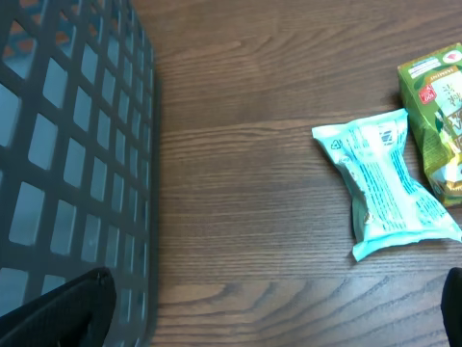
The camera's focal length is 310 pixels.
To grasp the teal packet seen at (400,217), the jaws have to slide right.
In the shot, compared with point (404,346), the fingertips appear higher.
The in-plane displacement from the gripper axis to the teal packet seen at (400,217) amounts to 0.098 m right and 0.062 m down.
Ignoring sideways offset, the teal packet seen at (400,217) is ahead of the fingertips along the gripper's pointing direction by 0.128 m.
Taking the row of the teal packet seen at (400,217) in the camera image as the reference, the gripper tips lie below it.
